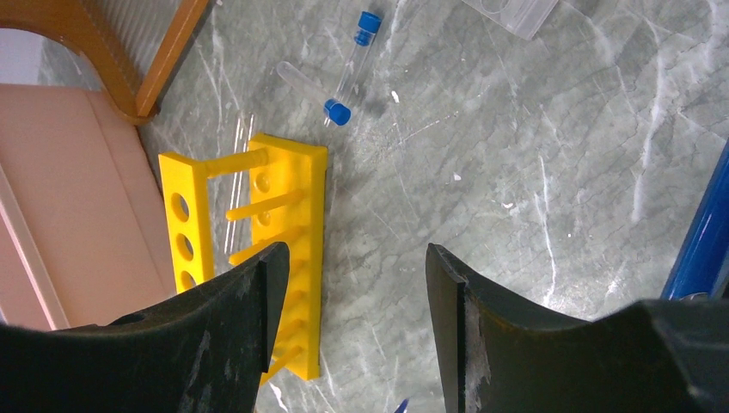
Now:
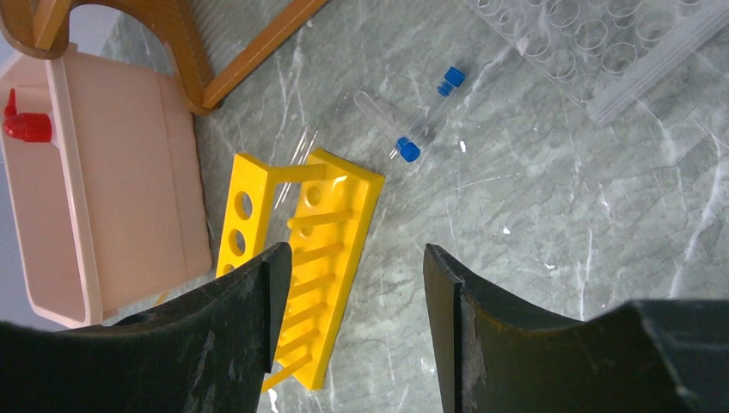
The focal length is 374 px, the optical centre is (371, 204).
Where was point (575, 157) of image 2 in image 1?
[509, 80]
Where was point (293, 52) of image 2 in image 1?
[211, 37]
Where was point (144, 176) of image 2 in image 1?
[95, 200]
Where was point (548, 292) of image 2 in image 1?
[511, 233]
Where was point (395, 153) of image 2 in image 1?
[328, 120]
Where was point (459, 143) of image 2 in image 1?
[391, 93]
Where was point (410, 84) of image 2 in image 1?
[330, 42]
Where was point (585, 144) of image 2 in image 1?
[516, 63]
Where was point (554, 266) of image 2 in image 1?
[512, 204]
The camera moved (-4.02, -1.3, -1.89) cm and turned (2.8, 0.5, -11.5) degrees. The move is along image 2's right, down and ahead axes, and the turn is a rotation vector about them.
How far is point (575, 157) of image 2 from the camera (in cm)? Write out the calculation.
In image 1: (509, 80)
Lens distortion: small
Without the rotation = (509, 80) rotated by (-2.8, -0.5, 11.5) degrees = (523, 129)
Disparity in x = 523 - 575 = -52 px
Pixels from centre = 523 - 371 = 152 px
Depth = (focal length × move right - pixels from centre × move ahead) / disparity = (374 × (-4.02) - 152 × (-1.89)) / (-52) = (-1503.48 - (-287.28)) / (-52) = -1216.2 / (-52) = 23.4 cm
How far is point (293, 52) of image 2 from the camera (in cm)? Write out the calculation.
In image 1: (211, 37)
Lens distortion: small
Without the rotation = (211, 37) rotated by (-2.8, -0.5, 11.5) degrees = (245, 30)
Disparity in x = 245 - 293 = -48 px
Pixels from centre = 245 - 371 = -126 px
Depth = (focal length × move right - pixels from centre × move ahead) / disparity = (374 × (-4.02) - (-126) × (-1.89)) / (-48) = (-1503.48 - 238.14) / (-48) = -1741.62 / (-48) = 36.3 cm
